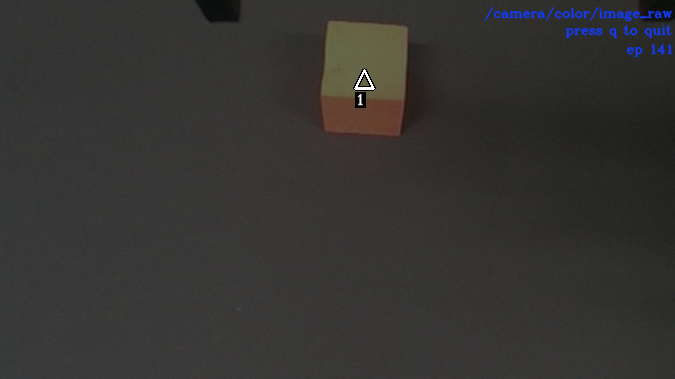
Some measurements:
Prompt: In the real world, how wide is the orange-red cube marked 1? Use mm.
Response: 61 millimetres

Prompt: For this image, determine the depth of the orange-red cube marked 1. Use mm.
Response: 495 millimetres

